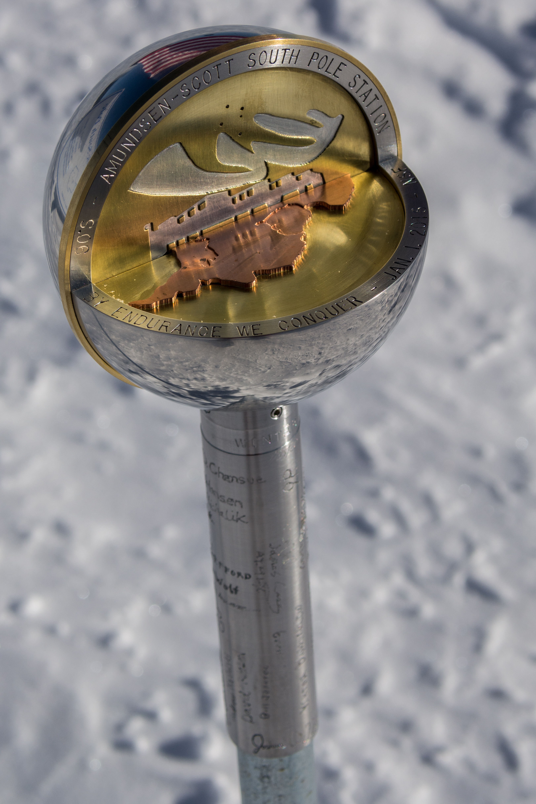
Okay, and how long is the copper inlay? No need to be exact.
0.07 meters
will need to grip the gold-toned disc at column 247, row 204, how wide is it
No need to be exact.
0.08 meters
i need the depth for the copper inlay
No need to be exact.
0.42 meters
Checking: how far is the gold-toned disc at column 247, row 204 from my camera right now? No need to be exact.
0.43 meters
